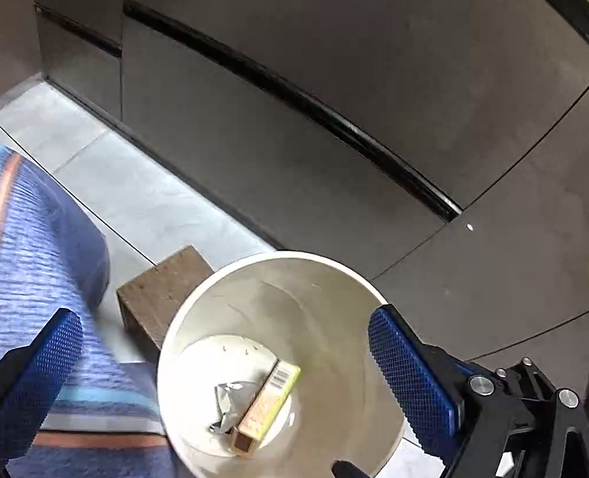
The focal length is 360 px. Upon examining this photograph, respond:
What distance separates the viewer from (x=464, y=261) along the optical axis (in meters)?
0.556

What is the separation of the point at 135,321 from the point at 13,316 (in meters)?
0.398

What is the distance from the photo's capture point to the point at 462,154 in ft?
1.422

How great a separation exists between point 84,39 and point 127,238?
468 mm

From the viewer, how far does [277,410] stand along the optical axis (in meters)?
0.346

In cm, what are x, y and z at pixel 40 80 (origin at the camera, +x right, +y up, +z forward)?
(-72.1, 46.0, 76.7)

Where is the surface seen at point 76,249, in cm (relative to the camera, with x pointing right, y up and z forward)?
(-16.7, -1.0, 23.9)

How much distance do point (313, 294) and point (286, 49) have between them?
0.336 meters

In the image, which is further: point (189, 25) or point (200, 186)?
point (200, 186)

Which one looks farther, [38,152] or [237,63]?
[38,152]

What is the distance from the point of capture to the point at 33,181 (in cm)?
15.2

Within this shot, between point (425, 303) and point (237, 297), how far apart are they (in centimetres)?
50.3

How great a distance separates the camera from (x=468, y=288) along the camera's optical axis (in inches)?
23.31

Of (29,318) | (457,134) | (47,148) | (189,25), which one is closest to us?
(29,318)

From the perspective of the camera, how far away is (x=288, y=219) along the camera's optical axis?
719 millimetres

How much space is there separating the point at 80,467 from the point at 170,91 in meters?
0.658

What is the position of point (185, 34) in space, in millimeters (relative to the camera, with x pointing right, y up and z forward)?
(-168, 337, 497)

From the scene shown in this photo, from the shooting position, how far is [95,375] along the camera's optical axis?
4.43 inches

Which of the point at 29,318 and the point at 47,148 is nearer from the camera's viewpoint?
the point at 29,318

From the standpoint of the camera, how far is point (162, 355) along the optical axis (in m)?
0.204

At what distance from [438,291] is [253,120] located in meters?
0.459

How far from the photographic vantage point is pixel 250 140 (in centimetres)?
61.1

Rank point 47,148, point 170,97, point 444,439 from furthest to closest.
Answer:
point 47,148, point 170,97, point 444,439
